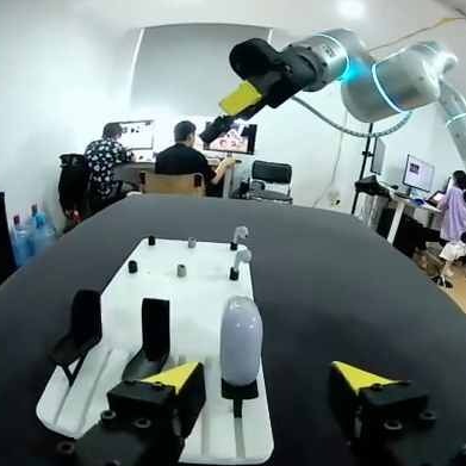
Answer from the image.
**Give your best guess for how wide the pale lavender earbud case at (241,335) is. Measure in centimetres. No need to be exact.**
Roughly 2 centimetres

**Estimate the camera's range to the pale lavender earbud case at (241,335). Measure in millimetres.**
Roughly 127 millimetres

